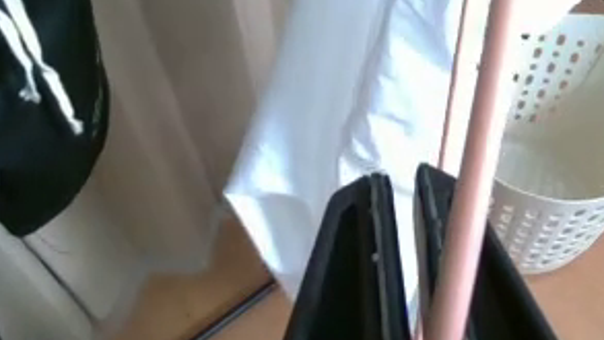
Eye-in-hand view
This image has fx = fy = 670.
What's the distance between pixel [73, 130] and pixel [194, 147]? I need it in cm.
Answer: 61.3 cm
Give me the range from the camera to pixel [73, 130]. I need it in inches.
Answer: 23.6 in
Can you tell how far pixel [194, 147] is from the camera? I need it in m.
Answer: 1.211 m
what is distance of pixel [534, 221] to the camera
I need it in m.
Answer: 1.058 m
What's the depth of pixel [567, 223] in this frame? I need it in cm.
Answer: 105.7 cm
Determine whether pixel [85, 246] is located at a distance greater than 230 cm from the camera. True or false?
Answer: False
